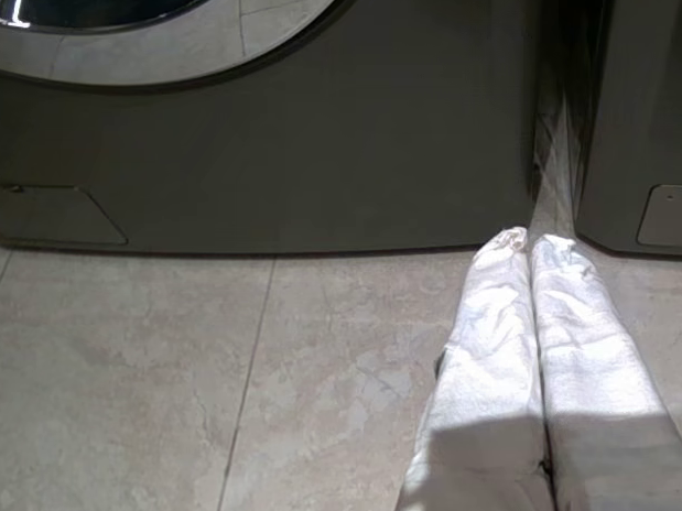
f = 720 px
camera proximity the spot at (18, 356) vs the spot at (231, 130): the spot at (231, 130)
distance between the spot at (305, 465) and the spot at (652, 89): 51 centimetres
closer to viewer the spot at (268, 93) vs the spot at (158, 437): the spot at (268, 93)
